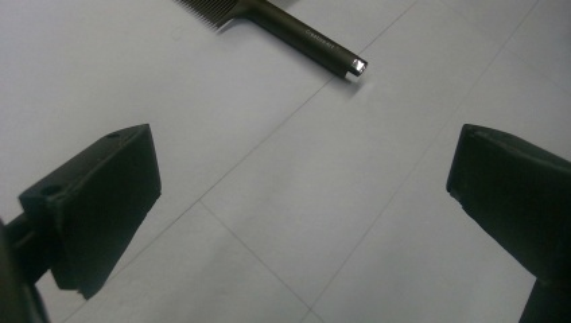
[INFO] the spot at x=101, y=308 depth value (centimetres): 15.1
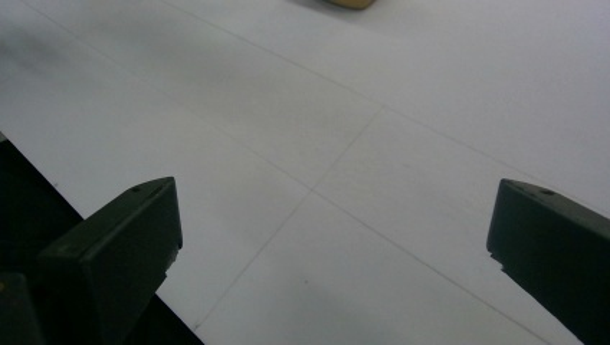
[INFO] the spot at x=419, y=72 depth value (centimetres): 26.2
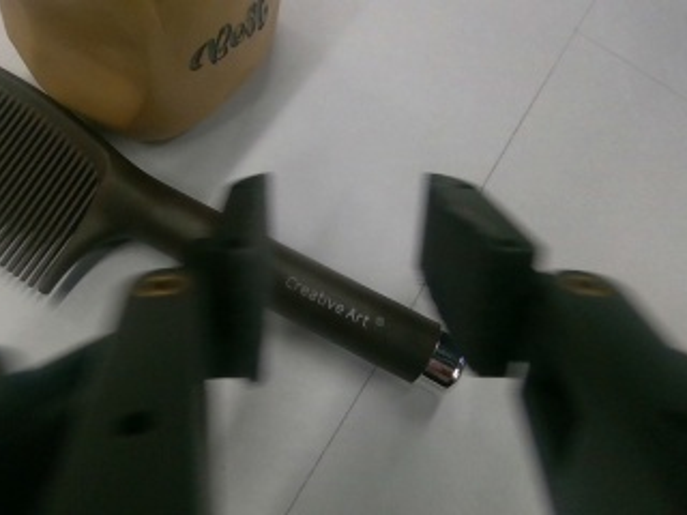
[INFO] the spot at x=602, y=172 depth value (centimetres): 18.0
